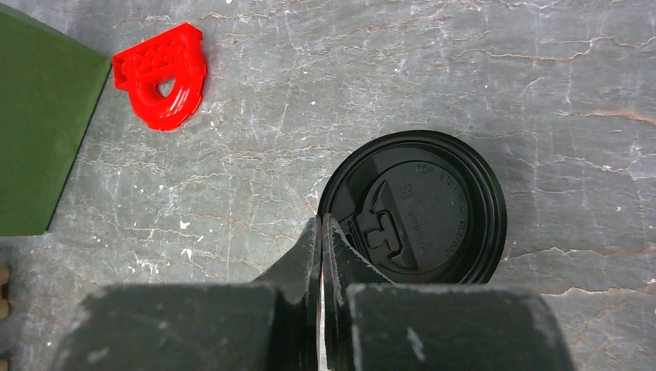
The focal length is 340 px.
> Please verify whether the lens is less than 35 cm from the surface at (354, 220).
yes
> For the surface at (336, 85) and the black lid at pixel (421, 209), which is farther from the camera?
The surface at (336, 85).
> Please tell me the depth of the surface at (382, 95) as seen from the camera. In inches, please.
Somewhere near 9.0 in.
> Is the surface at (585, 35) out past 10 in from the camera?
no
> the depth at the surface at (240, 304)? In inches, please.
1.3 in from the camera.
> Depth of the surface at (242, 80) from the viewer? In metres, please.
Its depth is about 0.280 m.
